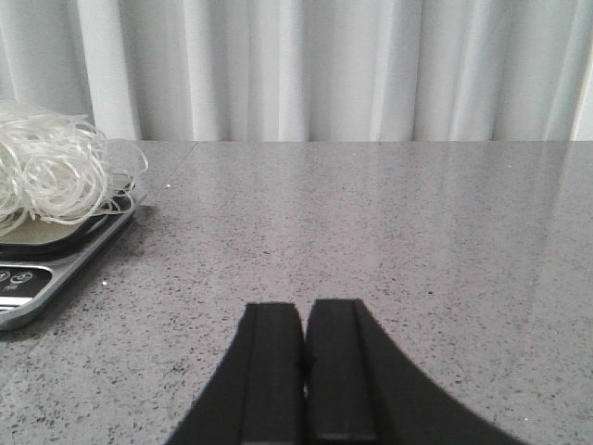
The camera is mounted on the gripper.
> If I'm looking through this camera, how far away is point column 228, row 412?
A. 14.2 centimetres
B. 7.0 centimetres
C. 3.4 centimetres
B.
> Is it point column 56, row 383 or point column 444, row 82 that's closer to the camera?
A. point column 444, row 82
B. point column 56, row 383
B.
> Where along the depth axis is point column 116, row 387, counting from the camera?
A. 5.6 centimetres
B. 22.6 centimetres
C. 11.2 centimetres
B.
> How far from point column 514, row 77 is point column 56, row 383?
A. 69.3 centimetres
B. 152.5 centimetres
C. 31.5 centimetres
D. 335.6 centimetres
A.
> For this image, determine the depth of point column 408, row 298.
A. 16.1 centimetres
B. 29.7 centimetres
B.
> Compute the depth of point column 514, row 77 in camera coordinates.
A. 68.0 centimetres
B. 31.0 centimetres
A.
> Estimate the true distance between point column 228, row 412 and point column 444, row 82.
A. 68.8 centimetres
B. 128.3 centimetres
A.
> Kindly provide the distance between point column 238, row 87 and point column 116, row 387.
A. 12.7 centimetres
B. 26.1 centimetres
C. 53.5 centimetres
C.
